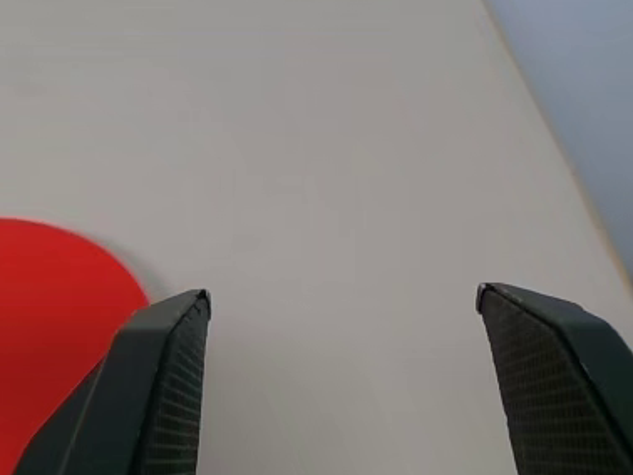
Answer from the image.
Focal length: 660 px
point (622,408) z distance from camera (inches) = 2.6
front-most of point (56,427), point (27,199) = point (56,427)
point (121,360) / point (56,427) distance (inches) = 0.4
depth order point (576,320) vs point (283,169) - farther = point (283,169)
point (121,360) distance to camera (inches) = 2.9
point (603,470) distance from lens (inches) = 2.6
